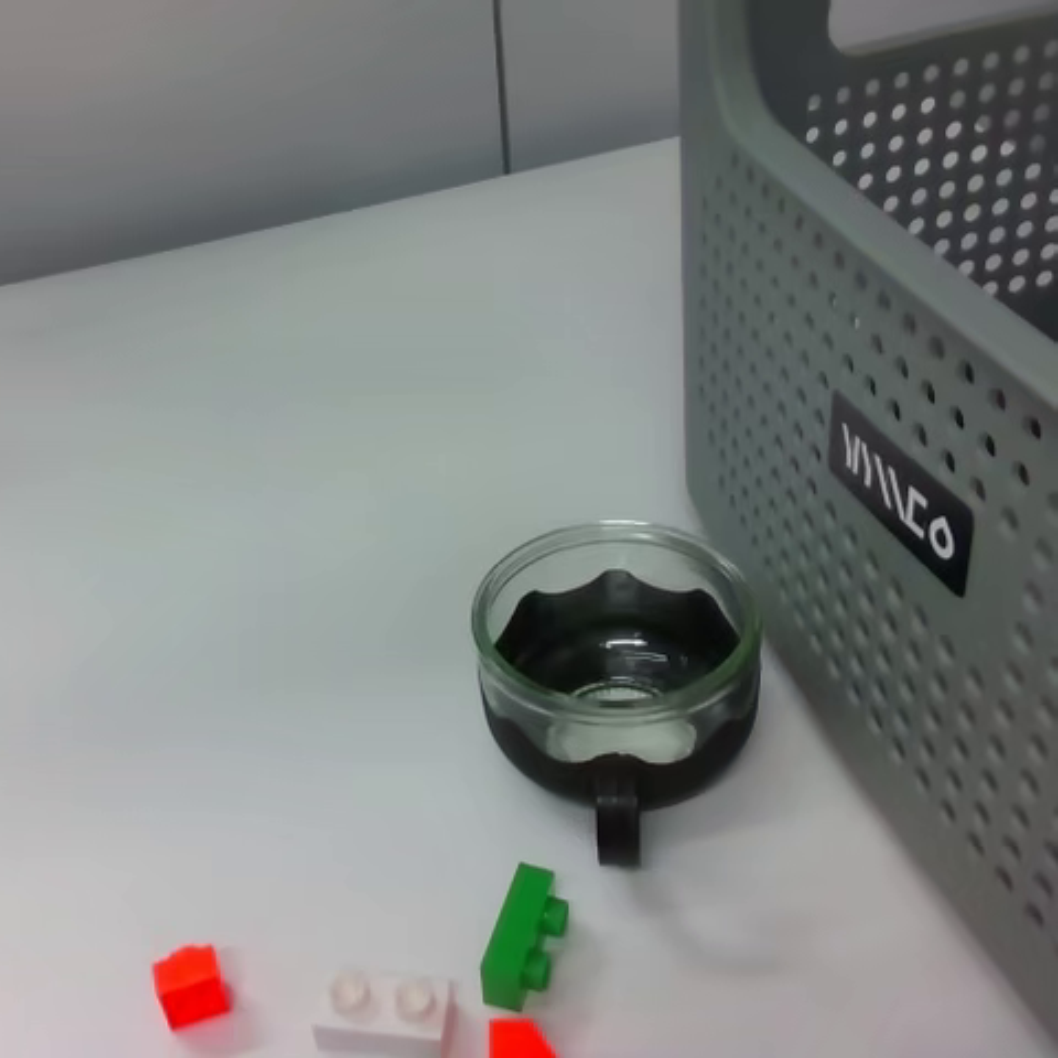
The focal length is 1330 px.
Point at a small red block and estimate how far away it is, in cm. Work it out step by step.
Position in the image: (192, 992)
Opposite edges: (157, 996), (218, 975)
Apparent size = sqrt((218 - 157)^2 + (996 - 975)^2) = 65 px
Actual size: about 1.5 cm
Distance = focal length * actual size / apparent size = 1330 * 1.5 / 65 = 30.7 cm
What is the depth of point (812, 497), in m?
0.328
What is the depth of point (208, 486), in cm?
50.7
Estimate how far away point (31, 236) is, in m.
0.692
